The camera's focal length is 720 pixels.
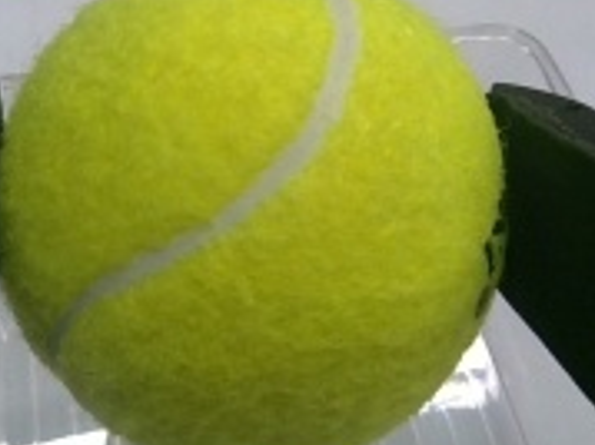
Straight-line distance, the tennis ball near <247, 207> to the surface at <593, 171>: 43 mm.
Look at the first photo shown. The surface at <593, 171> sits 91 mm from the camera.
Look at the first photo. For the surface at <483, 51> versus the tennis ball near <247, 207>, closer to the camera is the tennis ball near <247, 207>.
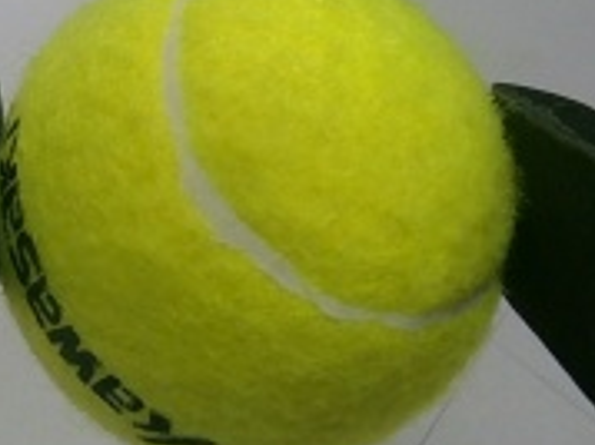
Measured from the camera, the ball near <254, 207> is 78 mm away.
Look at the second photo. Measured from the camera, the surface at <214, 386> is 82 mm away.
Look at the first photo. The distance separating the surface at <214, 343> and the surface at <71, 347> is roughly 20 mm.
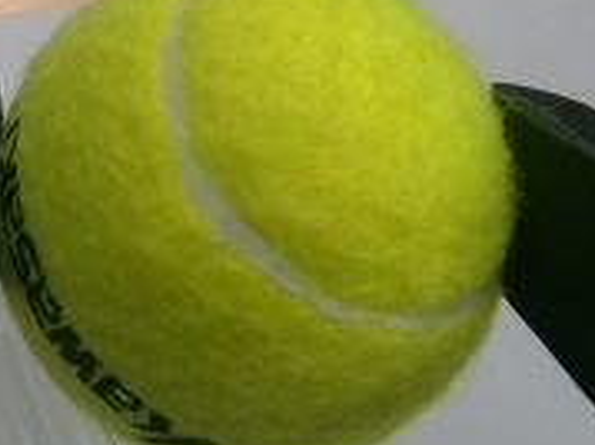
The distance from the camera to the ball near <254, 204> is 76 mm.
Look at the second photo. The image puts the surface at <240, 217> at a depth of 77 mm.
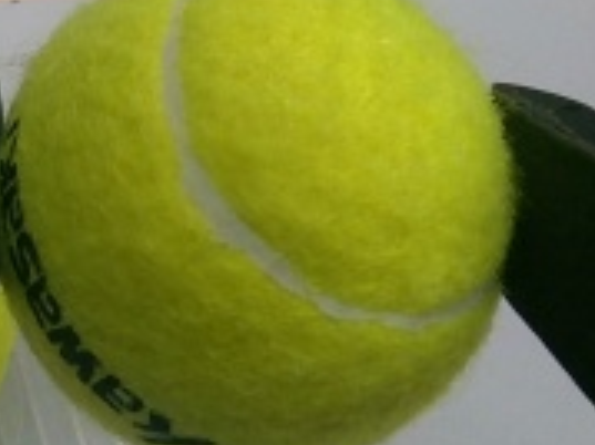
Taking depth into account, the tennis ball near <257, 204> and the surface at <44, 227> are 26 mm apart.
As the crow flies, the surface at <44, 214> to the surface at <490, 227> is 54 mm.
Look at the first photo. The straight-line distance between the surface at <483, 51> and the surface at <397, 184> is 223 mm.
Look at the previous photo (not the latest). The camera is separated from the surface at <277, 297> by 78 mm.
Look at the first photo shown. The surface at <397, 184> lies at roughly 82 mm from the camera.
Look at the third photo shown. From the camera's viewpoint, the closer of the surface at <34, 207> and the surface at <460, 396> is the surface at <34, 207>.
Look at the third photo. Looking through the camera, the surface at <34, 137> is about 84 mm away.
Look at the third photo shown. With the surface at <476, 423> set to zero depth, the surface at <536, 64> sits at 137 mm.
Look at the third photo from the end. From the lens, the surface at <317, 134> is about 80 mm away.
